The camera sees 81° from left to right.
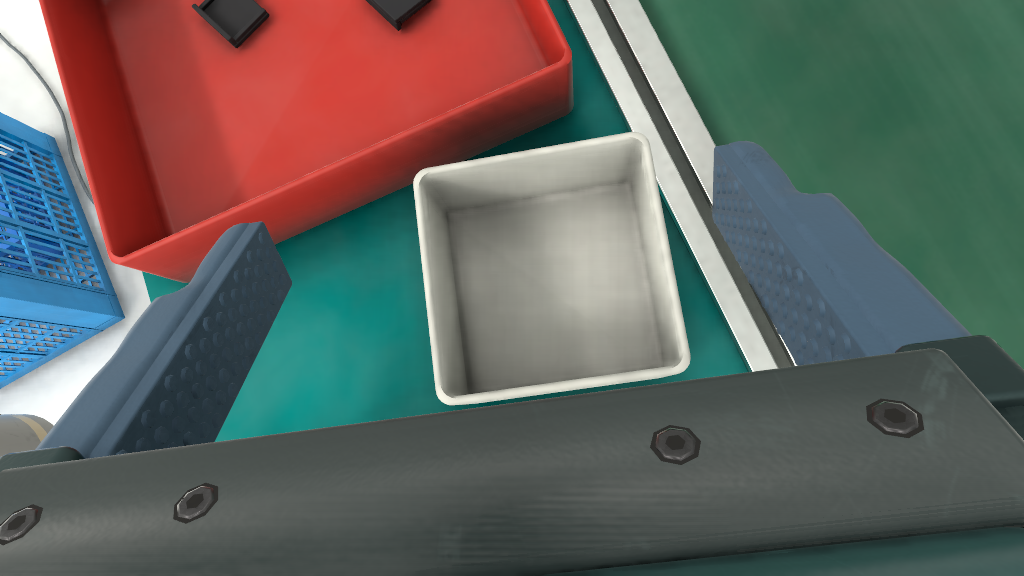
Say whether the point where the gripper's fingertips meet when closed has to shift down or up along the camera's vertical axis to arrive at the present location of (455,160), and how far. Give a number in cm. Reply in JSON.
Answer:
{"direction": "up", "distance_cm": 4.1}

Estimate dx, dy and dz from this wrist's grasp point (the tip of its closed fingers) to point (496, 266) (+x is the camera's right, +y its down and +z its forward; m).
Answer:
(-0.001, 0.008, 0.116)

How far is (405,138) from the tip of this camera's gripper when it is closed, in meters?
0.104

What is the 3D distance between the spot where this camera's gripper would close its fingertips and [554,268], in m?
0.116

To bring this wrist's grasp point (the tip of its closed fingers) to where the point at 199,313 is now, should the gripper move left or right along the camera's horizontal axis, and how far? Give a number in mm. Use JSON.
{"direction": "left", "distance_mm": 57}

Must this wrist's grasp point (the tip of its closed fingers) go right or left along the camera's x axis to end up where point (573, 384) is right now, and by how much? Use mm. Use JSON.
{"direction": "right", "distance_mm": 27}

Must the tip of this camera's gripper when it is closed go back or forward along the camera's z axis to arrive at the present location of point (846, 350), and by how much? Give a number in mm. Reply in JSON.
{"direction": "back", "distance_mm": 65}

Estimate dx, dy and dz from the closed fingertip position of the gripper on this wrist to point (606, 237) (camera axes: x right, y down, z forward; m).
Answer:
(0.047, -0.005, 0.112)

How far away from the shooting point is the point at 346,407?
10.52 inches

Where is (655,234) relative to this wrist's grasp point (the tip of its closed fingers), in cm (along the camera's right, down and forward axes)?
(5.9, -0.2, 7.0)

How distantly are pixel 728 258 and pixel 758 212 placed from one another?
0.150 metres

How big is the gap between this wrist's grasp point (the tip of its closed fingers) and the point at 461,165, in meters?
0.082

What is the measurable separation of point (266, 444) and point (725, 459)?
50 millimetres

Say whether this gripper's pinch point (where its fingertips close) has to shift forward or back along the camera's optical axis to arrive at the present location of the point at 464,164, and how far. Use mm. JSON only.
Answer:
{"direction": "forward", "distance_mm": 76}

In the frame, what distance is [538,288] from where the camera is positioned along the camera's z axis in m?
0.263

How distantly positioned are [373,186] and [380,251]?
0.031 metres

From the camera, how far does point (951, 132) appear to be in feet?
0.857

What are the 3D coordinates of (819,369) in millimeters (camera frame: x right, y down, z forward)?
(33, 9, 64)

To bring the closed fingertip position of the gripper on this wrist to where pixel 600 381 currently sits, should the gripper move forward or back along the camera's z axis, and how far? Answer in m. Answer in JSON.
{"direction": "forward", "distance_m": 0.056}

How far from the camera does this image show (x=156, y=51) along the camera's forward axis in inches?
12.15
